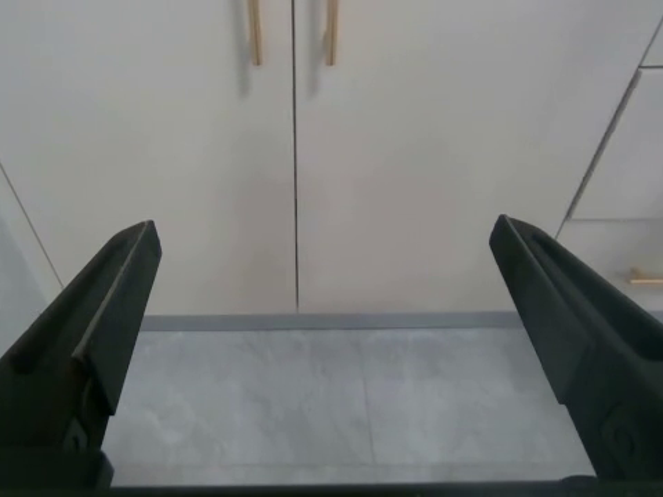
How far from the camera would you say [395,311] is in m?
0.853

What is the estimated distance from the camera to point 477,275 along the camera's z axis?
2.612 ft

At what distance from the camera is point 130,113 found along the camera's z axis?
1.773 ft

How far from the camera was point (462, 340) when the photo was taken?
94.0 cm

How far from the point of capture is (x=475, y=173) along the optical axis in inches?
25.62

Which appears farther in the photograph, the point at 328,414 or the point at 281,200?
the point at 328,414

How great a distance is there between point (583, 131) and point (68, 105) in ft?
2.182

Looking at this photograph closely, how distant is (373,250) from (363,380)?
0.279 m

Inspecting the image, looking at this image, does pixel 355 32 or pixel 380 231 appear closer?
pixel 355 32

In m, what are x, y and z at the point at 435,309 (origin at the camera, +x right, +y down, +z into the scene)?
(0.192, 0.116, 0.856)

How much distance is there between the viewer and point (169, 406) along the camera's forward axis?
0.793 meters

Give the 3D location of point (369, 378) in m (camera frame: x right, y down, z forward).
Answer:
(0.070, 0.251, 0.866)

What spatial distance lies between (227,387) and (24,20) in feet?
2.126

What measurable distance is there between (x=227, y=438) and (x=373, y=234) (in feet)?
1.430

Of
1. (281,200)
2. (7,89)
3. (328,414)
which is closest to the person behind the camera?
(7,89)

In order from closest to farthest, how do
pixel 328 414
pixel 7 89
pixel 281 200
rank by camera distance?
pixel 7 89 → pixel 281 200 → pixel 328 414

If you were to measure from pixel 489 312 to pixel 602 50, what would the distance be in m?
0.531

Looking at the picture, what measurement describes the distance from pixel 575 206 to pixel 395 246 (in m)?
0.275

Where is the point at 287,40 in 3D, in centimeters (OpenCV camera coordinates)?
(-5.1, -23.6, 50.7)

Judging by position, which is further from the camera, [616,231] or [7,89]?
[616,231]

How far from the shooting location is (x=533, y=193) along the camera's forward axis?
683 mm

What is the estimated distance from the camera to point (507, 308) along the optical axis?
2.858 feet

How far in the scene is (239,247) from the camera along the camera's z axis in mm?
710
